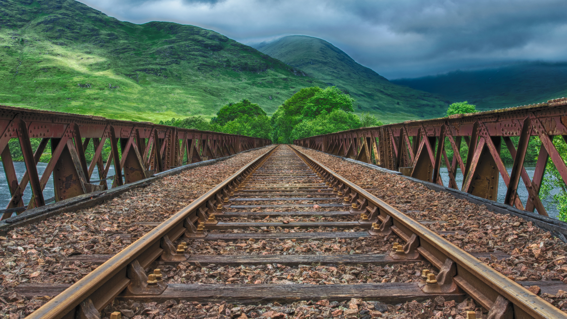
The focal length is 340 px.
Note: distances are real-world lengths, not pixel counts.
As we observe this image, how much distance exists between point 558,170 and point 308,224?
3.40m

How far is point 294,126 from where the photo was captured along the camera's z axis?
72.2 metres

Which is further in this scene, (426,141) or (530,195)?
(426,141)

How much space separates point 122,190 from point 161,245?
3.87 metres

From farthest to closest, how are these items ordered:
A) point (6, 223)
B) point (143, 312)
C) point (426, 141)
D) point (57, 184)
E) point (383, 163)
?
point (383, 163) > point (426, 141) > point (57, 184) > point (6, 223) > point (143, 312)

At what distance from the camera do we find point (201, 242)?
3.72 meters

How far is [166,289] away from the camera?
2.54 meters

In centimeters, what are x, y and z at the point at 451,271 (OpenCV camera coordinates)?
(130, 87, 259)

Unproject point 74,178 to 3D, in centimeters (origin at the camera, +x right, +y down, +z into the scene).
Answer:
(-399, 36, 640)

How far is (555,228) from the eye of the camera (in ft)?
12.0

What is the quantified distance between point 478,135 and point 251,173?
22.3ft

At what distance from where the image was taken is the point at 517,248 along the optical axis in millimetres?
3312

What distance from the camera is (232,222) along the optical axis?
176 inches

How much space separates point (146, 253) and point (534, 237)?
4.03m

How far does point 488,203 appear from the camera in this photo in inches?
199

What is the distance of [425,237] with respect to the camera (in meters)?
3.17

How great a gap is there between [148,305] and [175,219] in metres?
1.58

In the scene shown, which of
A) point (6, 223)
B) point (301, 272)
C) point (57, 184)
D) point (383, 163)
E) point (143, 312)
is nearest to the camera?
point (143, 312)

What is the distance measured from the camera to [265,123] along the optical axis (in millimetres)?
77000

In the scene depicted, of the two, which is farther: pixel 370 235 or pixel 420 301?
pixel 370 235

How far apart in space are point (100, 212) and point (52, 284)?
8.84 feet

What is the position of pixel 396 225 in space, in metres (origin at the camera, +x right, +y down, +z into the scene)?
(1.36, 0.79, 4.04)

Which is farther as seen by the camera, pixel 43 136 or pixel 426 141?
pixel 426 141
